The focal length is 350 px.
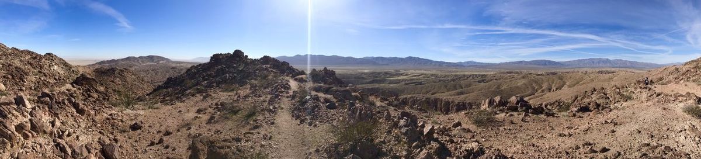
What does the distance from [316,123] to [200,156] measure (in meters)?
5.73

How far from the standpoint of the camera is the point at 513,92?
71.4m

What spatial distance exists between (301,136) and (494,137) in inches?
349

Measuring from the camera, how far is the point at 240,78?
30047 mm

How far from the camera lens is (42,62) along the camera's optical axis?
82.0 feet

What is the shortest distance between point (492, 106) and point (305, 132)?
12.6 meters

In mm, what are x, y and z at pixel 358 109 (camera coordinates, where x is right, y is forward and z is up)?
(387, 17312, -1476)

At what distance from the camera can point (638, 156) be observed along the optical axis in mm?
11242

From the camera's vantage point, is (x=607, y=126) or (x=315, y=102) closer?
(x=607, y=126)

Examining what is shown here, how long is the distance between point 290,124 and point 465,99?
49.9 metres

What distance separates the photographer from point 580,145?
520 inches

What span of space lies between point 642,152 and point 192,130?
59.4 feet

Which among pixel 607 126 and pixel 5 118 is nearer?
pixel 5 118

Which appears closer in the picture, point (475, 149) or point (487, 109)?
point (475, 149)

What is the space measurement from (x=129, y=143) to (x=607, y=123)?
65.9ft

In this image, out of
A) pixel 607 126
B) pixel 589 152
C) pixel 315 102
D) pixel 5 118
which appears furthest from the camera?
pixel 315 102

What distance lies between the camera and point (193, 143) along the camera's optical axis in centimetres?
1483

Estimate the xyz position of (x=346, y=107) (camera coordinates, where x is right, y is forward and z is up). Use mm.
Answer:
(-252, 20312, -1631)

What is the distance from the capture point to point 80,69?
30.9 m

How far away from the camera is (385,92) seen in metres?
48.7

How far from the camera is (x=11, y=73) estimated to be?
19562mm

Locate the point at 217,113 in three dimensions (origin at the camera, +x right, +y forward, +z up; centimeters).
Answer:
(-782, 2077, -198)

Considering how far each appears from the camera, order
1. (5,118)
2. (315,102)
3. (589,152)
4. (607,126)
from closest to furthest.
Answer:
(5,118)
(589,152)
(607,126)
(315,102)
